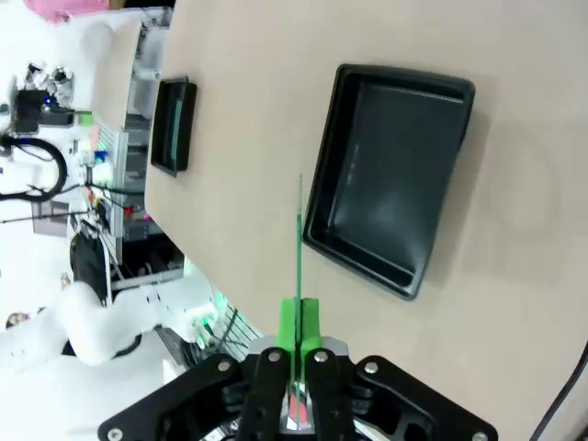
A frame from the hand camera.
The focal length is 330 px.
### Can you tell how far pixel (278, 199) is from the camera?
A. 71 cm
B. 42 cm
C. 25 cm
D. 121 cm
B

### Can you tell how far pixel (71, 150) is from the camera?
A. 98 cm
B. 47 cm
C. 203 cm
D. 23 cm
C

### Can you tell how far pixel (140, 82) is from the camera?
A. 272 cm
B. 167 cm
B

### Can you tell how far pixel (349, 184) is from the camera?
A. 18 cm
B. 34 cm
B

